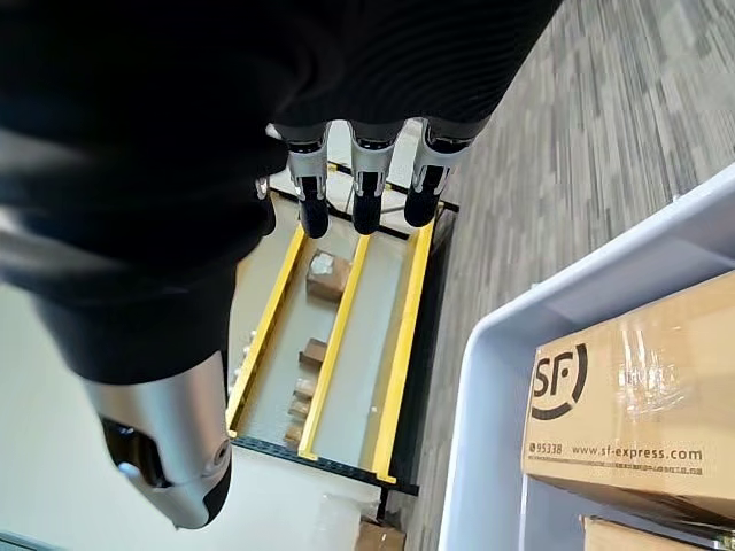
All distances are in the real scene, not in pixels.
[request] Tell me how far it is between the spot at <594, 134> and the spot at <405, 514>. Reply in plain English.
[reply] Just about 1.311 m.
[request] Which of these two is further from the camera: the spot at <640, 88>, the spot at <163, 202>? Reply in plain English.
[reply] The spot at <640, 88> is further.
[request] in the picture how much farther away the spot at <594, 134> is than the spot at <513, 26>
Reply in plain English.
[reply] My estimate is 0.889 m.
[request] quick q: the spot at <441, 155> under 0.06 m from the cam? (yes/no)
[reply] no
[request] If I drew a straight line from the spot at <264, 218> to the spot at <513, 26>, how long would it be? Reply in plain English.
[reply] That's roughly 0.059 m.
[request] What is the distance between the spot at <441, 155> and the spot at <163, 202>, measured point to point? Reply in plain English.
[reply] Best guess: 0.123 m.
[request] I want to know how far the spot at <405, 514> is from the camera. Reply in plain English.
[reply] 1.278 m.
